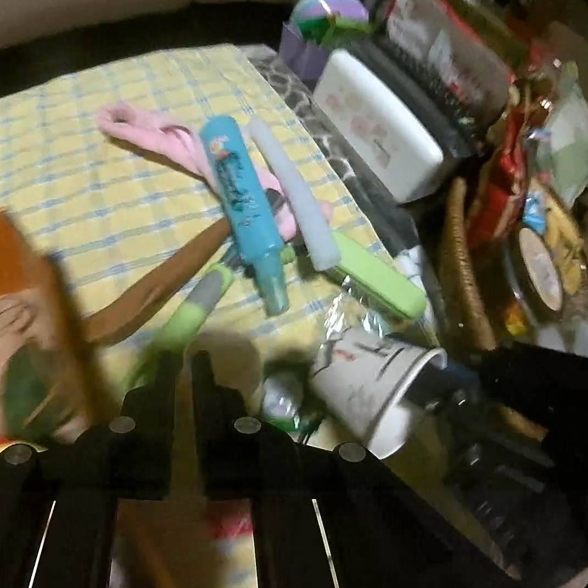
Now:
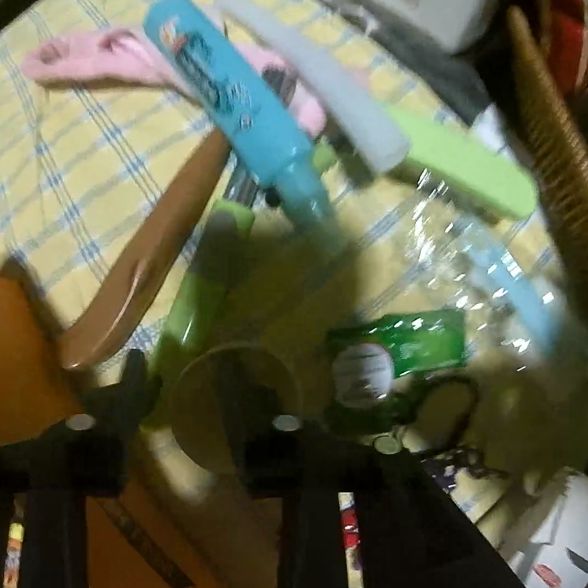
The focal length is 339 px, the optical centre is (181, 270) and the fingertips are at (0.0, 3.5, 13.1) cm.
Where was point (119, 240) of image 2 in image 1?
[141, 269]
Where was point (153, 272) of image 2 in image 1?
[161, 297]
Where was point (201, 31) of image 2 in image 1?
[238, 152]
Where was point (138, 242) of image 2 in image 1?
[155, 276]
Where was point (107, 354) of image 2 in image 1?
[114, 339]
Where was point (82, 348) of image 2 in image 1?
[100, 331]
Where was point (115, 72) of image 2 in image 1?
[168, 154]
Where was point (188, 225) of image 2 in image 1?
[190, 273]
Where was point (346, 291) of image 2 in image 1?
[281, 341]
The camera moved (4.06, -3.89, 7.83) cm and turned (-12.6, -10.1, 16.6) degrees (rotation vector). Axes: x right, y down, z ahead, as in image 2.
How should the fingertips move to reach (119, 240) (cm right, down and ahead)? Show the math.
Same point in image 1: (141, 269)
Lens distortion: small
Without the rotation = (141, 269) rotated by (12.6, 10.1, -16.6) degrees = (191, 197)
Parallax in x = 191 − 119 = 72 px
Pixels from centre = 191 − 181 = 10 px
Depth = (focal length × move right − pixels from centre × move ahead) / parallax = (339 × 4.06 − 10 × 7.83) / 72 = (1376.34 − 78.3) / 72 = 1298.04 / 72 = 18.0 cm
Right of the camera = (x − centre x) × depth / focal length = (119 − 181) × 18.0 / 339 = -3.3 cm
Down from the camera = (y − centre y) × depth / focal length = (240 − 270) × 18.0 / 339 = -1.6 cm
Offset = (right, down, depth) − fingertips = (-3.3, -1.6, 18.0) − (0.0, 3.5, 13.1) = (-3.3, -5.1, 4.9) cm
Is that point where the fingertips would close? no
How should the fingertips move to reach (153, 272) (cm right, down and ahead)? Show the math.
Same point in image 1: (161, 297)
Lens distortion: small
Without the rotation = (161, 297) rotated by (12.6, 10.1, -16.6) degrees = (218, 219)
Parallax in x = 218 − 153 = 65 px
Pixels from centre = 218 − 181 = 37 px
Depth = (focal length × move right − pixels from centre × move ahead) / parallax = (339 × 4.06 − 37 × 7.83) / 65 = (1376.34 − 289.71) / 65 = 1086.63 / 65 = 16.7 cm
Right of the camera = (x − centre x) × depth / focal length = (153 − 181) × 16.7 / 339 = -1.4 cm
Down from the camera = (y − centre y) × depth / focal length = (272 − 270) × 16.7 / 339 = 0.1 cm
Offset = (right, down, depth) − fingertips = (-1.4, 0.1, 16.7) − (0.0, 3.5, 13.1) = (-1.4, -3.4, 3.6) cm
Is that point where the fingertips would close? no
